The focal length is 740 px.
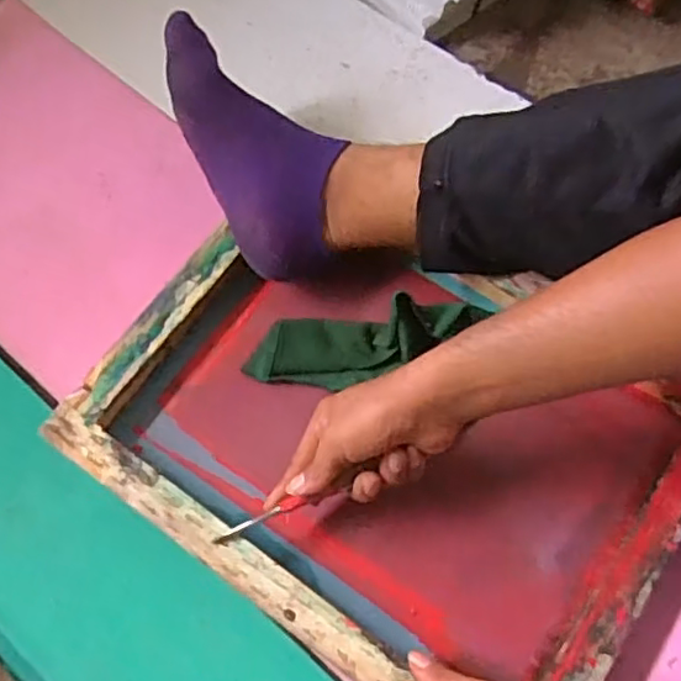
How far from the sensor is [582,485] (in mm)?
583

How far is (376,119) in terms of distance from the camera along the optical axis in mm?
758

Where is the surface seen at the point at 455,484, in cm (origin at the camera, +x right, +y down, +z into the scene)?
(9.3, 11.7, 59.7)

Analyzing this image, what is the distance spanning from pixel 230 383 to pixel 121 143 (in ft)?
0.900

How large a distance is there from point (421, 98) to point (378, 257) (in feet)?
0.694

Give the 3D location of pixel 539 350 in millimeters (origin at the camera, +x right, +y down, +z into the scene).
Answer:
(128, 7, 476)

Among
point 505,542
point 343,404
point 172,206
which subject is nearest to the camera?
point 343,404

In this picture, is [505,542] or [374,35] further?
[374,35]

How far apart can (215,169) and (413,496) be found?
32.0 cm

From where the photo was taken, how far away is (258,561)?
1.844 ft

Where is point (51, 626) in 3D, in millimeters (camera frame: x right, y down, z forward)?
(-223, 220, 567)

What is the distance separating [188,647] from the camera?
57.0 cm

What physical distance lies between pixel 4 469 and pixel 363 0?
1.915 ft

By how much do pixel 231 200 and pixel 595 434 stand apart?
1.173 feet

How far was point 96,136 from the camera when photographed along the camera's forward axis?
2.404 feet

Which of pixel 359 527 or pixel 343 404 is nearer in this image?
pixel 343 404

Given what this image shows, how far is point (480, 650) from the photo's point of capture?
0.560 meters

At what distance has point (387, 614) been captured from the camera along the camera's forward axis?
57.3cm

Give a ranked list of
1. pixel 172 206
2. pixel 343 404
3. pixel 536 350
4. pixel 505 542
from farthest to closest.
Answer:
1. pixel 172 206
2. pixel 505 542
3. pixel 343 404
4. pixel 536 350

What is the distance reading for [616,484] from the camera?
1.903 ft

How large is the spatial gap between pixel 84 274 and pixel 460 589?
0.450 meters

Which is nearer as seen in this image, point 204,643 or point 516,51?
point 204,643

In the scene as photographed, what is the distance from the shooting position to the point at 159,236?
718 millimetres
